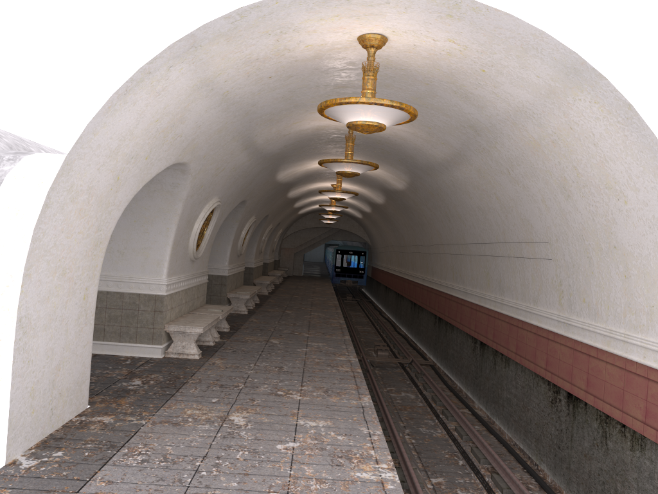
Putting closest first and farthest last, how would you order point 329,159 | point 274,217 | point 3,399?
point 3,399, point 329,159, point 274,217

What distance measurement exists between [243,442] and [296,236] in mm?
29067

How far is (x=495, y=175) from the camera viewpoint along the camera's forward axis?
835 cm

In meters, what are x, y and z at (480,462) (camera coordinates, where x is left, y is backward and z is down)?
(-2.14, -8.07, 3.05)

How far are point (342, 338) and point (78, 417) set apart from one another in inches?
270

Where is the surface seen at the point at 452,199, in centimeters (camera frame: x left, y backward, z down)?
(-246, -1140, -95)

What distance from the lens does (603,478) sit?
6370 millimetres

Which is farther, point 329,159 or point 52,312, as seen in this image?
point 329,159

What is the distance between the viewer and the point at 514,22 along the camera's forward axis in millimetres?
4653

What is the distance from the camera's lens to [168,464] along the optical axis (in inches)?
186

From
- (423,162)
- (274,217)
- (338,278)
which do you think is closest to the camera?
(423,162)

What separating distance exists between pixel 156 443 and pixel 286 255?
2989 cm

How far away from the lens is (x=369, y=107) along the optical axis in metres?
5.33

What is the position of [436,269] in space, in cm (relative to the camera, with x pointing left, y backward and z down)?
(-292, -1547, 62)

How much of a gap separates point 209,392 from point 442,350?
887 cm

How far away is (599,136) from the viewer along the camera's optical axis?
5284 mm

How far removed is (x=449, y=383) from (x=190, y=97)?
31.7ft

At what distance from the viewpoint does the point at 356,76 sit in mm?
6979

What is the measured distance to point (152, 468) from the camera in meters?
4.62

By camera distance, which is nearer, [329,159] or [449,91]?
[449,91]

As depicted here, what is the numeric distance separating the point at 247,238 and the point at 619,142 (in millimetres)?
12917

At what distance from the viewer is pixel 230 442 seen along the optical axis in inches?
210
